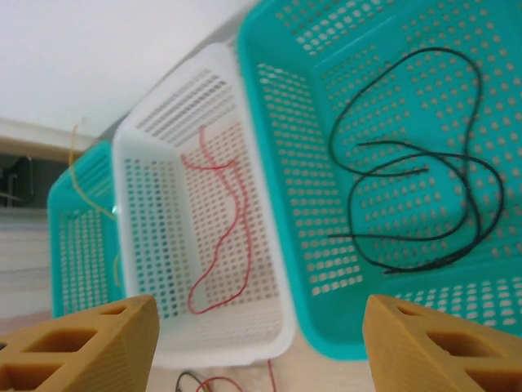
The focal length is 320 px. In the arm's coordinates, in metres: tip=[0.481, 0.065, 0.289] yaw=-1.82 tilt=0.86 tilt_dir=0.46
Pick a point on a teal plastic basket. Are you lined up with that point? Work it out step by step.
Teal plastic basket: pixel (287, 150)
Spot straight below the gripper: (434, 262)
Error right in the image ≈ -0.116 m
Error up in the image ≈ 0.113 m
Image right, in the arm's axes = (cos(yaw), sin(yaw)) = (cos(-1.82), sin(-1.82)) = (-0.247, -0.969)
Image up, in the arm's axes = (-sin(yaw), cos(yaw)) = (0.969, -0.247)
Move = error right * image right + error up * image up = -0.116 * (-0.247, -0.969) + 0.113 * (0.969, -0.247) = (0.138, 0.084) m
Goal = tip + move = (0.481, 0.065) + (0.138, 0.084) = (0.619, 0.149) m
Distance to move = sqrt(0.138^2 + 0.084^2) = 0.162 m
Lined up (within 0.02 m)? 0.162 >= 0.02, so no
